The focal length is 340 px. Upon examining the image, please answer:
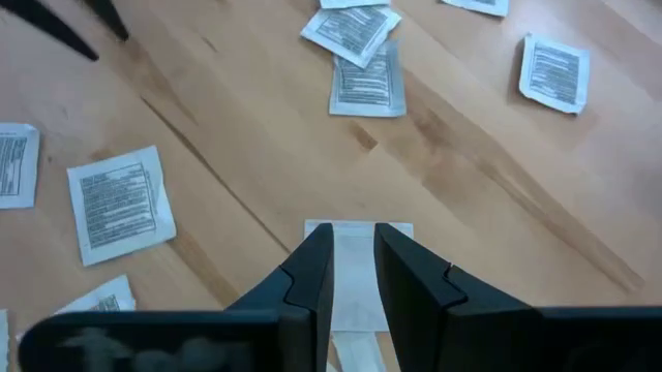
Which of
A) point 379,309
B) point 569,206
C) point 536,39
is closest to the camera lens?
point 379,309

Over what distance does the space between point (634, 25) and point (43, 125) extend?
40.9cm

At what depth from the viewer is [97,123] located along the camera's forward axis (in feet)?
0.652

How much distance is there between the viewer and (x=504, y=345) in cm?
4.5

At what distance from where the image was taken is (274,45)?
222 mm

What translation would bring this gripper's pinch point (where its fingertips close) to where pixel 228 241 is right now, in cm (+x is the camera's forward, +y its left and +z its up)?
(7.8, 6.7, -1.3)

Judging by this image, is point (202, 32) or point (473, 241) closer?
point (473, 241)

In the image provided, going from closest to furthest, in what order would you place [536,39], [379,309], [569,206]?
[379,309] → [569,206] → [536,39]

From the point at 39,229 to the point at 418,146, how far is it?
220 millimetres

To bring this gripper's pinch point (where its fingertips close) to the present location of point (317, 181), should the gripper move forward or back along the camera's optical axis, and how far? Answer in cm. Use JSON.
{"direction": "forward", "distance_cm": 9.2}

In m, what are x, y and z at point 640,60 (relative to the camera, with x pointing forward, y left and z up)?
(0.244, -0.227, 0.091)

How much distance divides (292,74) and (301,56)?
0.015 meters

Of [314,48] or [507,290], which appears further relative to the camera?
[314,48]

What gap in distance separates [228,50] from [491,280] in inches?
8.47

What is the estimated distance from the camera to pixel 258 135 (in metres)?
0.205

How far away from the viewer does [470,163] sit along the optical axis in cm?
21.2

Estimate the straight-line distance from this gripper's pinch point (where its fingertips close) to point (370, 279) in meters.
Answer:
0.087

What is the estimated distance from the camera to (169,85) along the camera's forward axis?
209mm

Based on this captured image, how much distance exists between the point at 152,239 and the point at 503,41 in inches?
10.32

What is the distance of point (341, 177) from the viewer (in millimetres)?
203

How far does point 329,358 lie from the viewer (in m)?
0.175

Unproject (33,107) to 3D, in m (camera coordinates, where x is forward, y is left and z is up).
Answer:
(0.198, 0.174, 0.046)

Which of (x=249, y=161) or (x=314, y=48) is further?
(x=314, y=48)

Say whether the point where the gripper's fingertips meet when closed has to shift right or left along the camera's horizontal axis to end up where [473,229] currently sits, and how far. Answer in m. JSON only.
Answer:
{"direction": "right", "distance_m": 0.075}

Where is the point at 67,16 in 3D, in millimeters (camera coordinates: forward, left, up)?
(216, 169, 109)

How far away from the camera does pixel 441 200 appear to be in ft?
0.669

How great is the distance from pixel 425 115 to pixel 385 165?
0.045m
